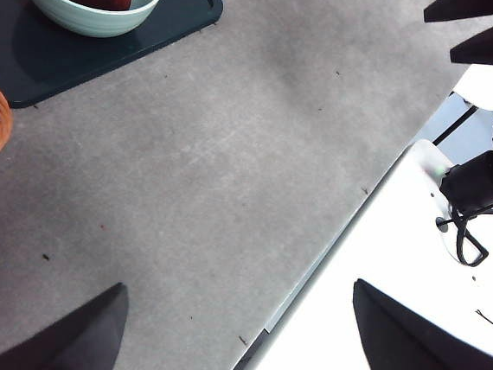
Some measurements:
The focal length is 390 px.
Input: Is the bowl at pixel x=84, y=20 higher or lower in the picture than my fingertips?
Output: The bowl at pixel x=84, y=20 is higher in the picture.
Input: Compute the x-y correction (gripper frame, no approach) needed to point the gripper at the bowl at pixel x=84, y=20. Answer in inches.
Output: In the end effector's frame, pointing the fingers straight at the bowl at pixel x=84, y=20 calls for a shift of 4.9 in to the left and 3.7 in up.
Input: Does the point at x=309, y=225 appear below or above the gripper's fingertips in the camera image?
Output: In the camera image, the point at x=309, y=225 is above the gripper's fingertips.
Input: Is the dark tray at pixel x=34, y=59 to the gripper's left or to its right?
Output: The dark tray at pixel x=34, y=59 lies to the gripper's left.
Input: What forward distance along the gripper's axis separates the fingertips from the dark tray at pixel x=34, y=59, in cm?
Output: In the gripper's forward direction, the gap from the tips to the dark tray at pixel x=34, y=59 measures 23.4 cm.
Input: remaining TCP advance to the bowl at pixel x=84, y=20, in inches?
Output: The remaining forward travel before the fingers are even with the bowl at pixel x=84, y=20 is 9.2 in.
